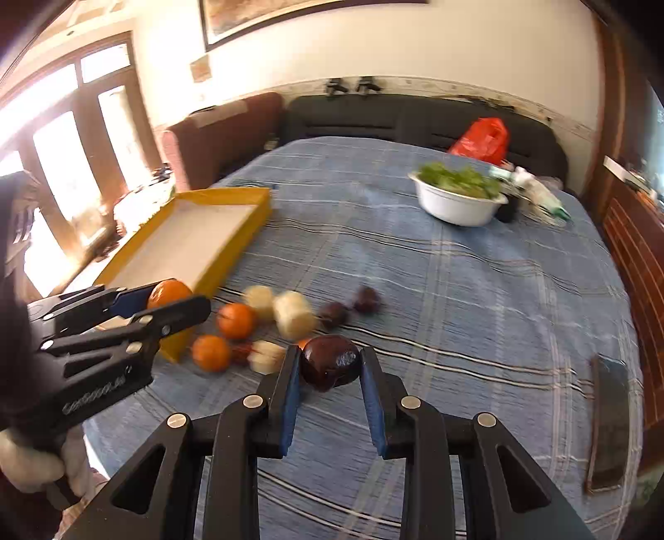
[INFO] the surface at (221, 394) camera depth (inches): 8.1
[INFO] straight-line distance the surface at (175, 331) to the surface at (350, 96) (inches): 67.5
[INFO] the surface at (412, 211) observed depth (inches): 14.4
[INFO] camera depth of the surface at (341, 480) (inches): 5.9
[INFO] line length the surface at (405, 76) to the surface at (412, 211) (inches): 59.1
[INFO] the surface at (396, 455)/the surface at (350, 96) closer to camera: surface at (396, 455)
